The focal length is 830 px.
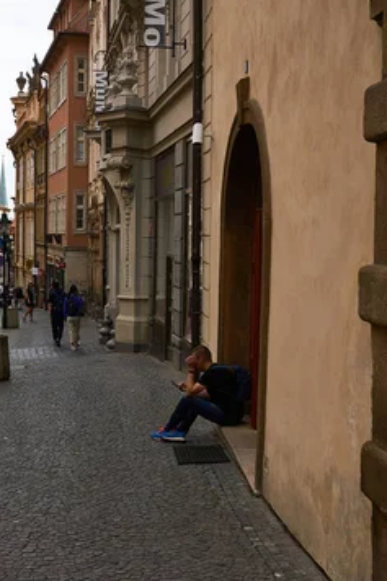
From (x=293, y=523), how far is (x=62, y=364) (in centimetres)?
1131

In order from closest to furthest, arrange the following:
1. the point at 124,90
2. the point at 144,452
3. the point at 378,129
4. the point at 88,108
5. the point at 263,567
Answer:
the point at 378,129 < the point at 263,567 < the point at 144,452 < the point at 124,90 < the point at 88,108

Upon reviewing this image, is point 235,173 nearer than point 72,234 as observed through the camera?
Yes

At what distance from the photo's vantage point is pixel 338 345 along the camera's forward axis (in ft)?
16.0

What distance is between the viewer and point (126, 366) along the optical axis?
16195 millimetres

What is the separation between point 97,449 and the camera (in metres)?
8.57

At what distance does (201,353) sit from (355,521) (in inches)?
175

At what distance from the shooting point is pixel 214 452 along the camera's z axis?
8434 mm

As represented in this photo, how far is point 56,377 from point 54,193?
3510 centimetres

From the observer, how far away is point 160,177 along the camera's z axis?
59.1 feet

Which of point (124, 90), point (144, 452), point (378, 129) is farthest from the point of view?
point (124, 90)

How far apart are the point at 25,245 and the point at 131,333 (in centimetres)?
4735

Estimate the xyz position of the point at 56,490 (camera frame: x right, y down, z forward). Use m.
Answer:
(-1.18, 1.72, 7.04)

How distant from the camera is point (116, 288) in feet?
78.5

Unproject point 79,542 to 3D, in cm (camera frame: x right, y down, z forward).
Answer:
(-80, 177, 575)

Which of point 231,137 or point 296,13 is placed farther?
point 231,137

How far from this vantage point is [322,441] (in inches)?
204

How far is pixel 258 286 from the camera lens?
901 cm

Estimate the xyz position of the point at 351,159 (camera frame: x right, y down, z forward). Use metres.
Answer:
(0.88, -0.73, 4.64)

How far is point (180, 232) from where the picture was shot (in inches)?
586

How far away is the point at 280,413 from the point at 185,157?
358 inches

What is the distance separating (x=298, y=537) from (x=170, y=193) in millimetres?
11638

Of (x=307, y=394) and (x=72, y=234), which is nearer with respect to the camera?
(x=307, y=394)
